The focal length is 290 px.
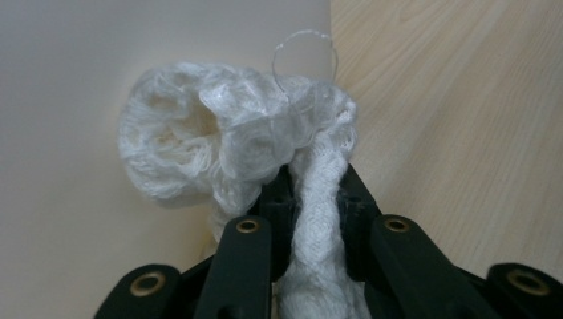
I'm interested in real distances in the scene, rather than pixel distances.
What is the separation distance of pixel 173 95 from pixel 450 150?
0.153 metres

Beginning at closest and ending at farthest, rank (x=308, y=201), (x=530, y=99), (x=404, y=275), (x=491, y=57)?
1. (x=404, y=275)
2. (x=308, y=201)
3. (x=530, y=99)
4. (x=491, y=57)

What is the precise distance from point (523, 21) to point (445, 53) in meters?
0.063

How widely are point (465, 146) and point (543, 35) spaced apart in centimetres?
11.5

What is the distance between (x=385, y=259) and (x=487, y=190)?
12.2cm

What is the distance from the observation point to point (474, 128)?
6.71 inches

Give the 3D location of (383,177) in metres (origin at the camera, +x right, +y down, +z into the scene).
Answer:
(0.058, 0.010, 0.165)

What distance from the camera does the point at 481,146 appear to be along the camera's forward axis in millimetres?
163

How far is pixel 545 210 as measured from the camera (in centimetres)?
13.8

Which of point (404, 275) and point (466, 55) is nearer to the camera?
point (404, 275)

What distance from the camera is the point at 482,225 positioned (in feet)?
0.459

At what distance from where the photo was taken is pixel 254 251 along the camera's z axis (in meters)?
0.062

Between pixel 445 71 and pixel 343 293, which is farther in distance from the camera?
pixel 445 71

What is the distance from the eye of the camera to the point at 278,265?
2.98 inches

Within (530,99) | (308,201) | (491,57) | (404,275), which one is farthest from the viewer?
(491,57)

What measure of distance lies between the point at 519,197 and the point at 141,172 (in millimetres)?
172

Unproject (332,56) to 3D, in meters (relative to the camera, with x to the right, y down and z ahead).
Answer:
(0.042, -0.086, 0.239)

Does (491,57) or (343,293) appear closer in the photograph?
(343,293)

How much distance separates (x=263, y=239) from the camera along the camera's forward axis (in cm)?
6.6

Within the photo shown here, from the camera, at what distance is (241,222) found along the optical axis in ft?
0.238

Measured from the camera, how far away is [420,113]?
0.184 m

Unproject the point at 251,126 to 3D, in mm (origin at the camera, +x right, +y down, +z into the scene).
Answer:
(-8, -9, 78)

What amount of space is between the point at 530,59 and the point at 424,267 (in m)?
0.212
